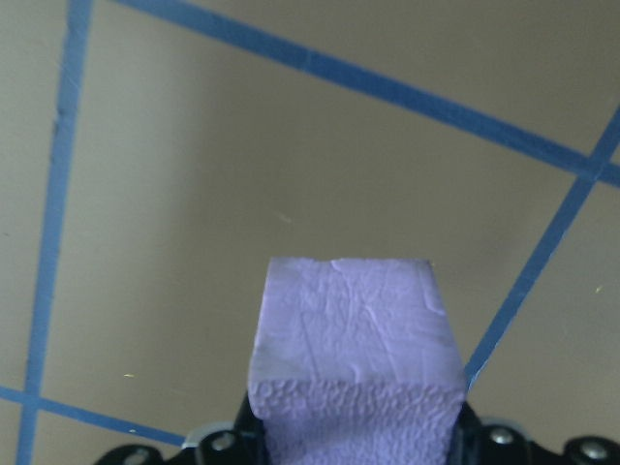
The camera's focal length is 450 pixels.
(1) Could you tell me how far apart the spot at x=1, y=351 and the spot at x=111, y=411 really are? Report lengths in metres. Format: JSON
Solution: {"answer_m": 0.073}
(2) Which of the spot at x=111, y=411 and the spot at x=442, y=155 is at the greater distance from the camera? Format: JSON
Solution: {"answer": "spot at x=111, y=411"}
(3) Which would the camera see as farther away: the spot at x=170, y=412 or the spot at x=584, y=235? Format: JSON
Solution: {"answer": "spot at x=170, y=412"}
